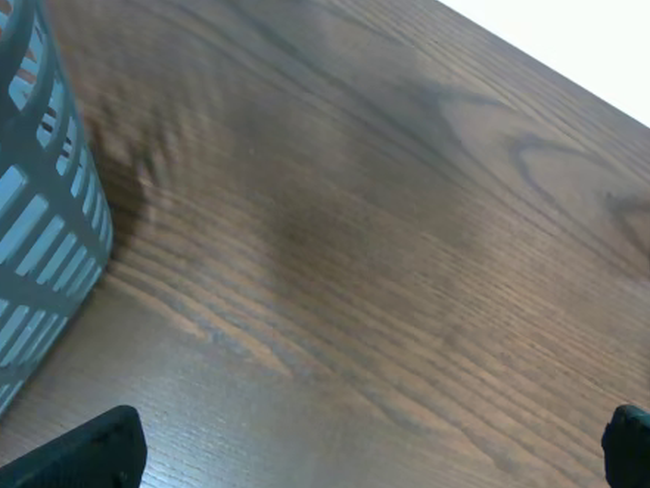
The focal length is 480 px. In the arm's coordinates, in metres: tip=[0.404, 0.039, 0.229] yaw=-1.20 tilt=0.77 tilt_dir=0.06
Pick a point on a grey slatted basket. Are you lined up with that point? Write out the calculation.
Grey slatted basket: pixel (2, 207)
Spot straight below the gripper: (264, 406)
Gap right in the picture ≈ -0.116 m
Gap up in the picture ≈ 0.076 m
Picture right, in the arm's axes = (cos(yaw), sin(yaw)) = (cos(-1.20), sin(-1.20)) = (0.362, -0.932)
Picture up, in the arm's axes = (-sin(yaw), cos(yaw)) = (0.932, 0.362)
Move = gap right × picture right + gap up × picture up = -0.116 × (0.362, -0.932) + 0.076 × (0.932, 0.362) = (0.029, 0.136) m
Goal = tip + move = (0.404, 0.039) + (0.029, 0.136) = (0.433, 0.175) m
Length of the move = √(0.029² + 0.136²) = 0.139 m
Lined up (within 0.02 m)? 0.139 ≥ 0.02, so no
